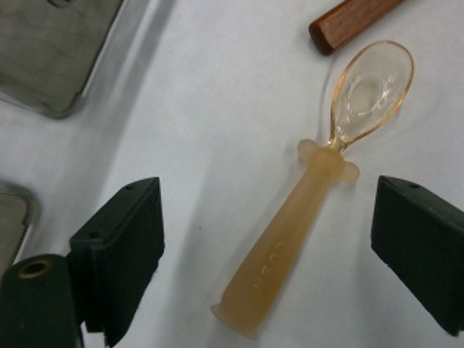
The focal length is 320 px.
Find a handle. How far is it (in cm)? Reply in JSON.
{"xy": [248, 296], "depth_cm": 12.1}
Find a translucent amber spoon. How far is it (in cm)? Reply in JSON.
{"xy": [373, 87], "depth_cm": 14.4}
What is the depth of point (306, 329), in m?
0.13
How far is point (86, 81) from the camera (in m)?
0.14
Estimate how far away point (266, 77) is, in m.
0.14
